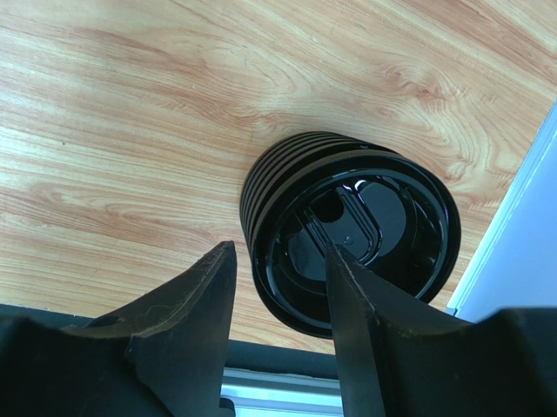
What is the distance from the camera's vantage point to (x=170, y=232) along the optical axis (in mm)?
230

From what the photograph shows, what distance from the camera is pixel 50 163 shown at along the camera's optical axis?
0.20m

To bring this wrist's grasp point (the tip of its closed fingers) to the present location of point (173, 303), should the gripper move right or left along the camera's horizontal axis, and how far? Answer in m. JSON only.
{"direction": "left", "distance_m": 0.025}

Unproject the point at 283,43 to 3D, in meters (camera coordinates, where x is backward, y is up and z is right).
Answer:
(-0.208, 0.092, 0.003)

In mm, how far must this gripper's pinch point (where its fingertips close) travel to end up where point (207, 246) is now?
101

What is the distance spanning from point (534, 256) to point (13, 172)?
0.37 metres

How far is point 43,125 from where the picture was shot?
0.640ft

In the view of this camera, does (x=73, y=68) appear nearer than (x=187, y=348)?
No

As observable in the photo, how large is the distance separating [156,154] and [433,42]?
0.589 feet

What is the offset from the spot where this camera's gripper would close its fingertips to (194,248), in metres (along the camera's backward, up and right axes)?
(-0.088, -0.009, -0.054)

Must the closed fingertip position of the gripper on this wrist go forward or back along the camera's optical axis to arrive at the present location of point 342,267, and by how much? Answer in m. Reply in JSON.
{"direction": "back", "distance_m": 0.037}

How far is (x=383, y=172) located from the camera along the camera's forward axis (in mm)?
150

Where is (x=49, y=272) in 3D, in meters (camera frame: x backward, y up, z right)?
(-0.222, -0.038, -0.135)

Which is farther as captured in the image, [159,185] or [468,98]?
[468,98]

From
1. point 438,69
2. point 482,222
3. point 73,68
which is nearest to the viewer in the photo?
point 73,68

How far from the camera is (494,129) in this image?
0.843 ft

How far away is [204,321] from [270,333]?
19.3 centimetres

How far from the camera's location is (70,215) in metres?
0.21

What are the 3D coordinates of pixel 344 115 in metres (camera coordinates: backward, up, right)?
(-0.230, 0.057, 0.041)

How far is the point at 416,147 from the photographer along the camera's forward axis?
9.77 inches

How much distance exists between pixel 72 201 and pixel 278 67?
138 mm

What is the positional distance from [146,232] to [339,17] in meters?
0.17

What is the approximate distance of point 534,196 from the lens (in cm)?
28.9

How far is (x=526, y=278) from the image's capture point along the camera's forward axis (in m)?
0.31

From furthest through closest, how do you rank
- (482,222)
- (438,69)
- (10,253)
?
(482,222)
(438,69)
(10,253)

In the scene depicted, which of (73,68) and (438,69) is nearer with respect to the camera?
(73,68)

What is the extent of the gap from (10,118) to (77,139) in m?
0.03
